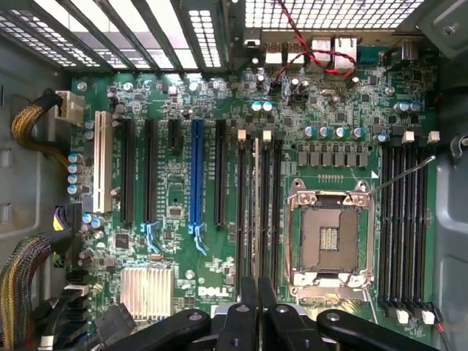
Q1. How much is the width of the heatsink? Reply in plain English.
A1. About 4.6cm across.

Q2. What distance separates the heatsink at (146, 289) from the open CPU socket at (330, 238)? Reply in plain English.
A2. Looks like 16.7cm.

